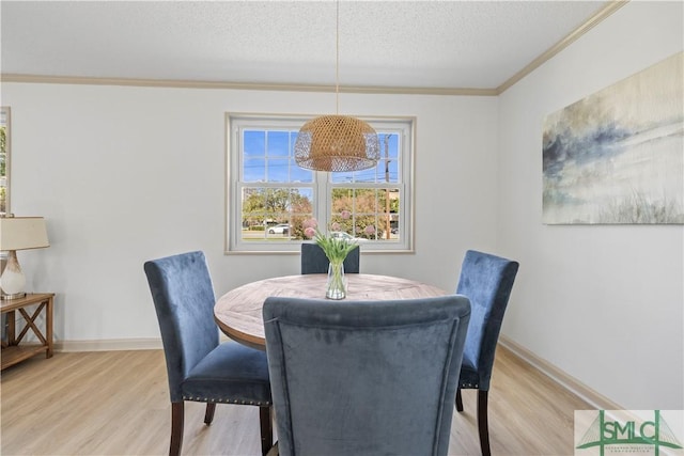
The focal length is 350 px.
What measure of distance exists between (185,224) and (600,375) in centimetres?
329

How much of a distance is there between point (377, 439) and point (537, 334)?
7.85 ft

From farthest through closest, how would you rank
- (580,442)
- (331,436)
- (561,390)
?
(561,390) → (580,442) → (331,436)

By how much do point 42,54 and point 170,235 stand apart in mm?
1641

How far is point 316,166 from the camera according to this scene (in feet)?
6.99

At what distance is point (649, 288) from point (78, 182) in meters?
4.16

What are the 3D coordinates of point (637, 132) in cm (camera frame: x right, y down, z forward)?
(156, -50, 186)

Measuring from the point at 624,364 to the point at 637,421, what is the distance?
0.28 m

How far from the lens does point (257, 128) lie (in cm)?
335

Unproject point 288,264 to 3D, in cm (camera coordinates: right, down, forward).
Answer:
(-50, 34, 326)

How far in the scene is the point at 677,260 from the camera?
169 cm

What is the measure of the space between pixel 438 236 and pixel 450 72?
1.45 meters

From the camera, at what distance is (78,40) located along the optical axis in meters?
2.47

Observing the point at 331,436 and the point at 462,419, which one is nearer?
the point at 331,436

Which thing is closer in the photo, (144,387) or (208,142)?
(144,387)

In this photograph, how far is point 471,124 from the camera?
3361 millimetres

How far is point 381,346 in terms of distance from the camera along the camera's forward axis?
2.75ft

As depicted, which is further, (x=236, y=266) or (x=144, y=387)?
(x=236, y=266)

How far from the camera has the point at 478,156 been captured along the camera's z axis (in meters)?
3.37

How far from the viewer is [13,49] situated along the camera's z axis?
8.50 ft

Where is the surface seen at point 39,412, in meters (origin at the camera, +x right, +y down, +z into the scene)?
(-1.80, 1.10, 2.09)

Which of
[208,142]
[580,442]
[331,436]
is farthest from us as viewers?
[208,142]

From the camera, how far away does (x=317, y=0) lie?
79.2 inches
